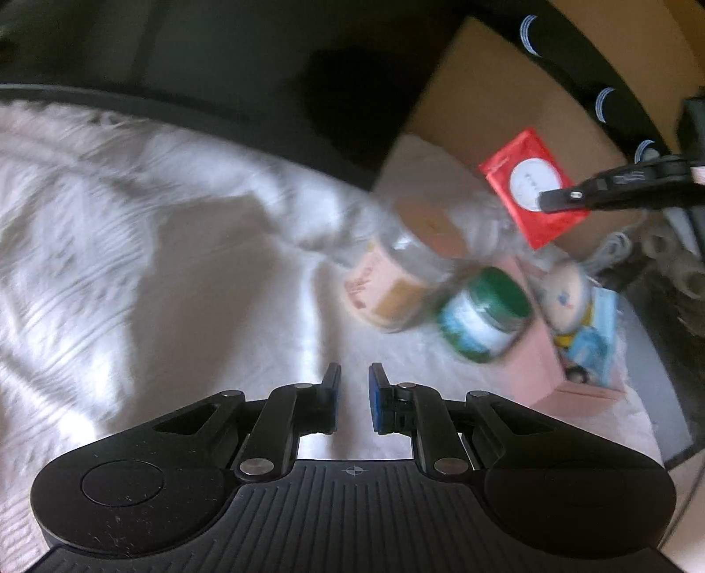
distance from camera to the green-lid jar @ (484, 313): 0.283 m
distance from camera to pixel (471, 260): 0.431 m
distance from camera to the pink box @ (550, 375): 0.289 m
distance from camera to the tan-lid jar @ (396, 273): 0.255 m
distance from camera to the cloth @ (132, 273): 0.177 m
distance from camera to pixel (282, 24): 0.183 m
